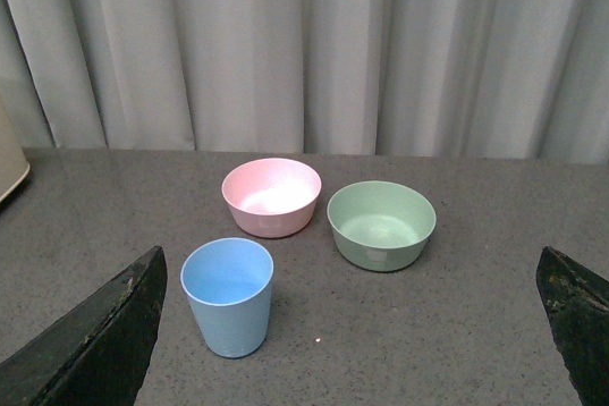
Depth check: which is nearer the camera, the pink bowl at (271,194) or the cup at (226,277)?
The cup

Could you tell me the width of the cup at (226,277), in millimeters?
69 millimeters

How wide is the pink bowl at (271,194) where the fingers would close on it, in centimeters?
12 centimeters

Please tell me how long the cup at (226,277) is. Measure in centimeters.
10 centimeters

